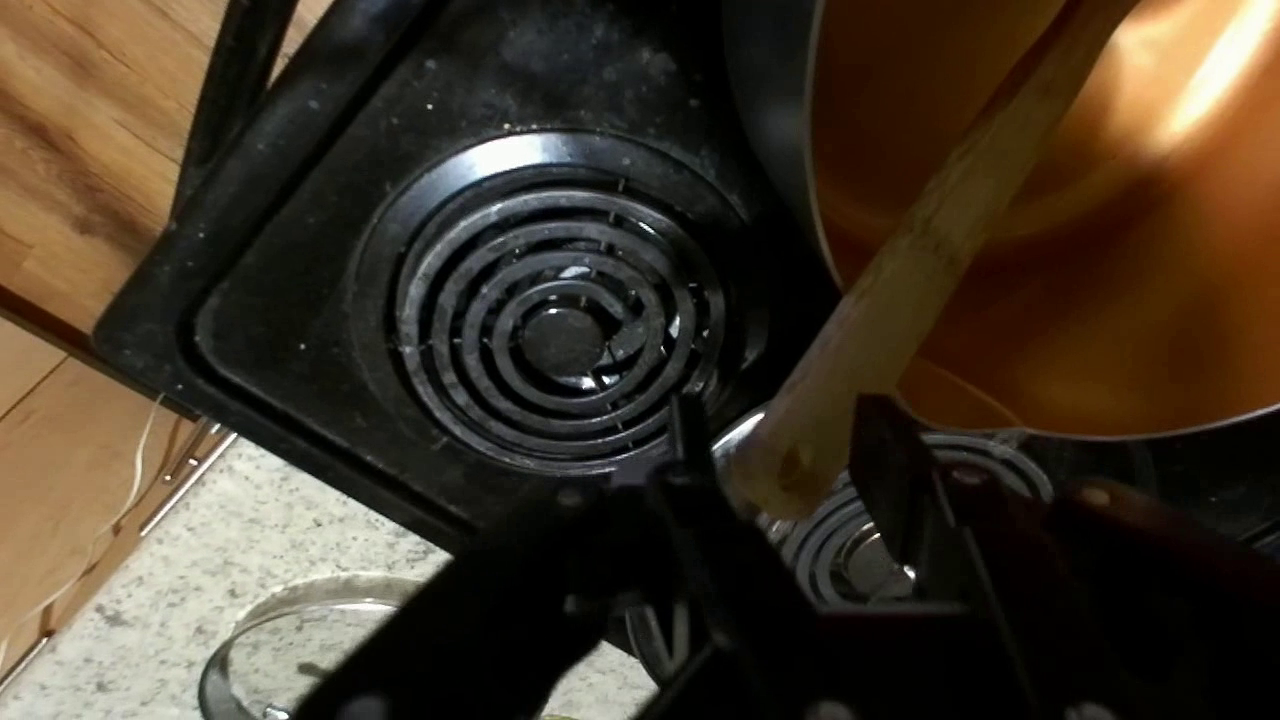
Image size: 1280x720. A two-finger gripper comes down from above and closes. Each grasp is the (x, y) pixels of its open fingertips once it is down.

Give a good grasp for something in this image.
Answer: [[221, 593], [272, 627]]

